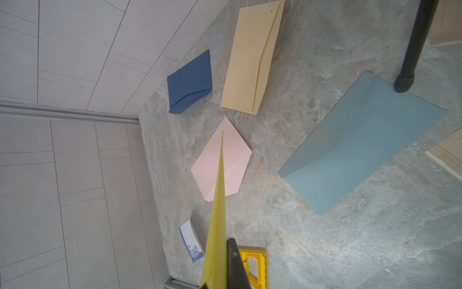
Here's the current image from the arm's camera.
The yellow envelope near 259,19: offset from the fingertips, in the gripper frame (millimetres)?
right 78 / up 179 / forward 400
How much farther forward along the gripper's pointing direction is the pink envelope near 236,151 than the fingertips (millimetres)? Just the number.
330
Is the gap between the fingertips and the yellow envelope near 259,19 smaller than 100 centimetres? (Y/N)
Y
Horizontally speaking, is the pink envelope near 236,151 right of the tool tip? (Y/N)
Y
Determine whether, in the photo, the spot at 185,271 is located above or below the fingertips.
below
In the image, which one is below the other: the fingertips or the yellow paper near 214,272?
the yellow paper near 214,272
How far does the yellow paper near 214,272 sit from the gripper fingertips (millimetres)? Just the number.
33
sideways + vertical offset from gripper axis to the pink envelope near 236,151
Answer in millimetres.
right 31 / down 102
